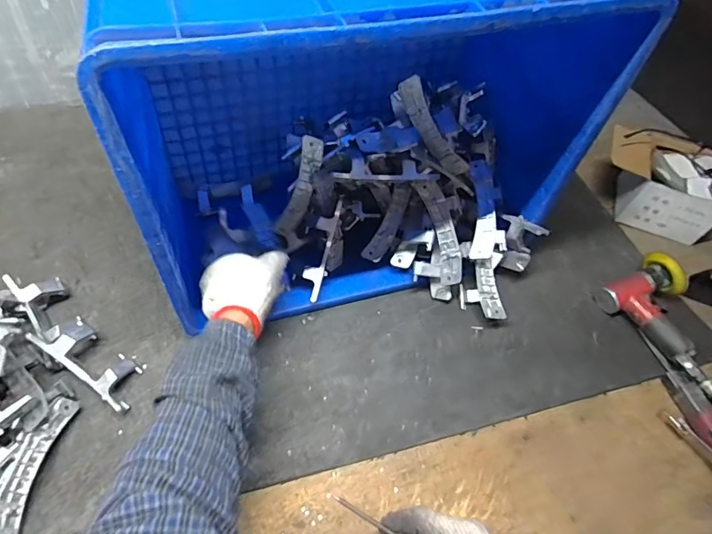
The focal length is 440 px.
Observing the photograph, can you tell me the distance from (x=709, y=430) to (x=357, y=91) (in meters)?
0.67

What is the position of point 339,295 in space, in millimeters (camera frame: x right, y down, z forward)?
(-26, 42, 651)

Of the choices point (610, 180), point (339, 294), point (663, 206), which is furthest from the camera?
point (610, 180)

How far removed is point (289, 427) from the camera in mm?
549

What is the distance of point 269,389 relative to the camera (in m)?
0.58

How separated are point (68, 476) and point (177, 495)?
26.9cm

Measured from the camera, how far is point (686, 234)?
78.5 cm

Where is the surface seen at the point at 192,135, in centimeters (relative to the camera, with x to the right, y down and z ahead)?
(-26.0, -20.8, 68.3)

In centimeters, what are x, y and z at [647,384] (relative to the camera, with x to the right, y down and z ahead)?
(39.3, 16.0, 62.9)

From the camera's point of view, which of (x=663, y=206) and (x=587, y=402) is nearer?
(x=587, y=402)

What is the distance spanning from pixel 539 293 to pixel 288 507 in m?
0.48

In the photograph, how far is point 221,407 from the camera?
0.40 meters

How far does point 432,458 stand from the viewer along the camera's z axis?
54.8 centimetres

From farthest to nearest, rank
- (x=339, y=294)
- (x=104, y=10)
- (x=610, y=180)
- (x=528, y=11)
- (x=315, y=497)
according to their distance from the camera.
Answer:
(x=610, y=180)
(x=339, y=294)
(x=315, y=497)
(x=528, y=11)
(x=104, y=10)

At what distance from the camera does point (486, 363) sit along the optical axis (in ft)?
2.09

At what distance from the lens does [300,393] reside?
581mm

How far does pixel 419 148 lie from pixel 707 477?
52.9 centimetres

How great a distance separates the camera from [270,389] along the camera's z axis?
577 millimetres

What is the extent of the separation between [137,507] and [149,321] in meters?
0.35

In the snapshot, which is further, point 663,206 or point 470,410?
point 663,206

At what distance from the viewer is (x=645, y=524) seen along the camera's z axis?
0.53 metres

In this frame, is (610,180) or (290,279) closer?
(290,279)

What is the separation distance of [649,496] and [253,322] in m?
0.51
